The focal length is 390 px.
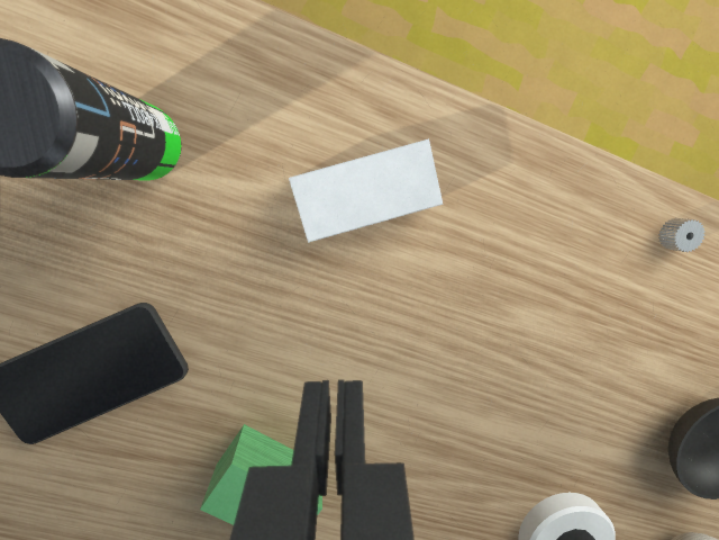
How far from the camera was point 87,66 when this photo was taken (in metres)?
0.271

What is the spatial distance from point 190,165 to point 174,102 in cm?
4.4

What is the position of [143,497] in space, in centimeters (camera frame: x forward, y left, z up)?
(34.5, 19.0, -19.9)

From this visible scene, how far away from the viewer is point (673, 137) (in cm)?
118.5

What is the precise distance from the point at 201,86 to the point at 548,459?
441 millimetres

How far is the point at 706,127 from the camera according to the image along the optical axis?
1188 mm

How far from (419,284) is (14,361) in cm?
32.1

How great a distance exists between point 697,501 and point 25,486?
25.15 inches

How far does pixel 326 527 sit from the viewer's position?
0.370 meters

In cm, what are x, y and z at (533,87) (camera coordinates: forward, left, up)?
(111.3, -49.1, 51.7)

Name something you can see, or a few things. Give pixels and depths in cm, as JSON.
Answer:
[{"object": "phone", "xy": [89, 372], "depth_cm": 30.8}, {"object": "gear", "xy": [681, 234], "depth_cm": 32.4}, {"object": "can", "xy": [76, 124], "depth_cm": 16.2}, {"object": "bowl", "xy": [697, 449], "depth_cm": 38.8}, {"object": "box", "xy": [366, 190], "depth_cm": 27.5}]

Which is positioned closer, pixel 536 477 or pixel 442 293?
pixel 442 293

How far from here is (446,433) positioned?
1.185 feet

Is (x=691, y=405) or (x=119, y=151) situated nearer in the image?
(x=119, y=151)

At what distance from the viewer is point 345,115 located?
11.58 inches

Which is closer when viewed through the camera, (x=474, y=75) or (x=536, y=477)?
(x=536, y=477)

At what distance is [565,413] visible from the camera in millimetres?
369

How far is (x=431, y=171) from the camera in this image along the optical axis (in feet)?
0.906
